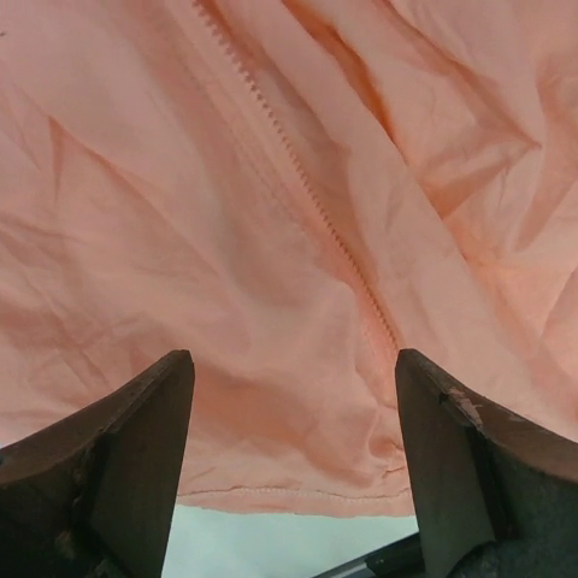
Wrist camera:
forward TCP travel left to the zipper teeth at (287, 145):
7.4 centimeters
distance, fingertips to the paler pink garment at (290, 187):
6.8 centimeters
